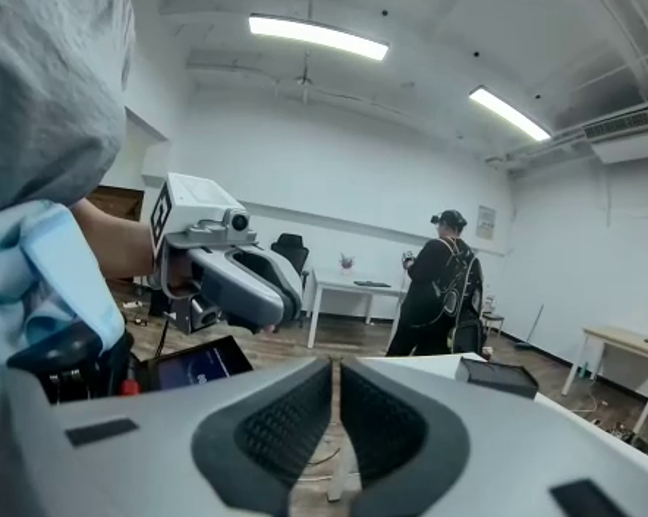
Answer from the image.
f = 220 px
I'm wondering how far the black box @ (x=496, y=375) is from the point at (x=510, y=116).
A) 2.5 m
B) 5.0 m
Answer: A) 2.5 m
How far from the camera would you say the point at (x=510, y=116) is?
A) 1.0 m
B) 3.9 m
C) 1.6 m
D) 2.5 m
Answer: C) 1.6 m
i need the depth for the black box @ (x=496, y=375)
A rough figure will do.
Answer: 0.5 m
